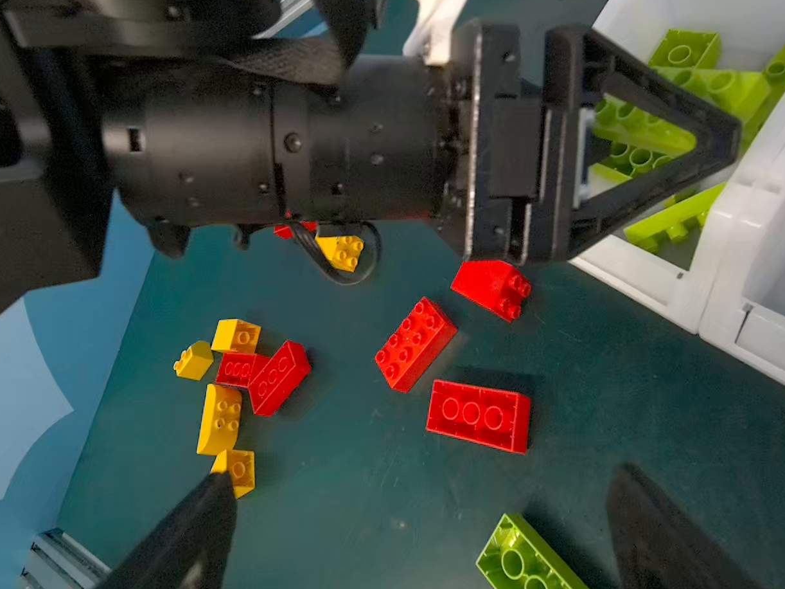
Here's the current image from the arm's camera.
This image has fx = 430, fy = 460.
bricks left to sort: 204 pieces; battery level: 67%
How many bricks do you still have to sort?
204 pieces
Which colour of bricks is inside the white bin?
Green bricks
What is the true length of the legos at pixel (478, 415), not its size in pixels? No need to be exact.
7 cm
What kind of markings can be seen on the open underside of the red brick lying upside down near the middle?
A row of three circles
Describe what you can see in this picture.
A black robot arm with a gripper reaches over a dark green surface scattered with red, yellow and green toy bricks, beside a white bin holding green bricks.
